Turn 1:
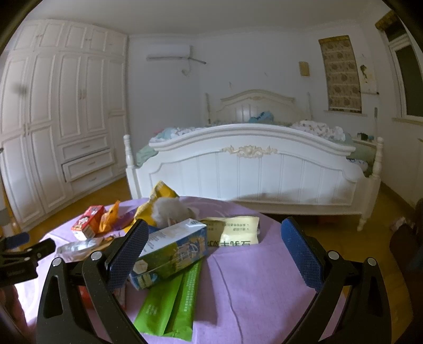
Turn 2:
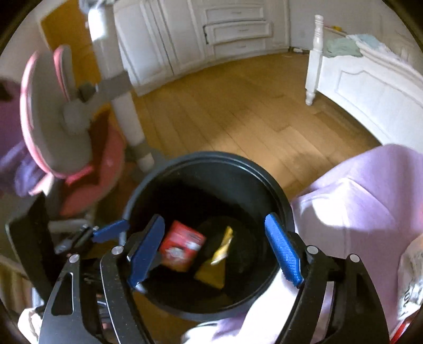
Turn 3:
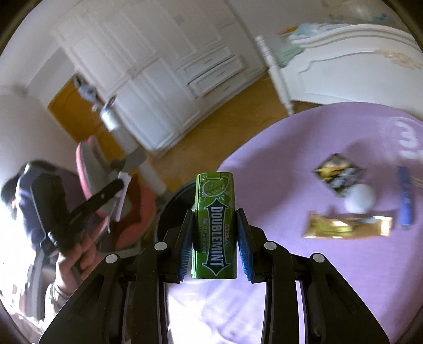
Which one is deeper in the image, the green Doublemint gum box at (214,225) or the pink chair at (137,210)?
The pink chair.

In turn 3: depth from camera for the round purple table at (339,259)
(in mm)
121 mm.

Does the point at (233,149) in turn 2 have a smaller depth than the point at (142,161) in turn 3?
No.

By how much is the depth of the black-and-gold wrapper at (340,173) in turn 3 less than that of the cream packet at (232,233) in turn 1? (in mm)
68 mm.

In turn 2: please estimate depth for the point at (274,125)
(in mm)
924 mm.

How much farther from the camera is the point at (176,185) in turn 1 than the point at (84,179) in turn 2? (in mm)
805 mm.

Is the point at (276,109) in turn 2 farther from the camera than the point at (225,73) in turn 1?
No.

